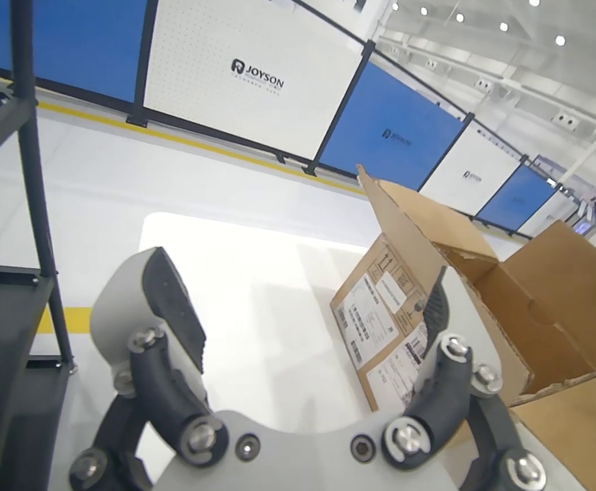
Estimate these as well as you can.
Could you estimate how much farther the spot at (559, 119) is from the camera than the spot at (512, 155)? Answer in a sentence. The spot at (559, 119) is 1.35m farther back.
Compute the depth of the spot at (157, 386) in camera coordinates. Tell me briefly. Approximately 0.07m.
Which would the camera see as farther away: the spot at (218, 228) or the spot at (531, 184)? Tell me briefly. Looks like the spot at (531, 184).
